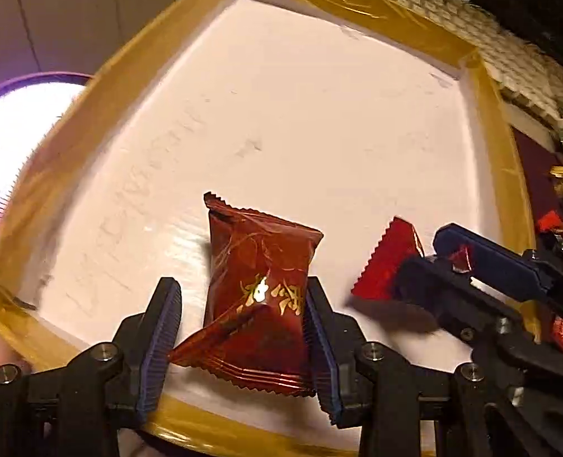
Between the point at (431, 284) and the point at (261, 150), the object deeper in the scene is the point at (261, 150).
Between the point at (231, 367) and the point at (155, 133), the object deeper in the scene is the point at (155, 133).
Between the point at (355, 358) and the point at (122, 111), the object deeper in the scene is the point at (122, 111).
The z-distance from the camera to the point at (154, 354) is 8.5 cm.
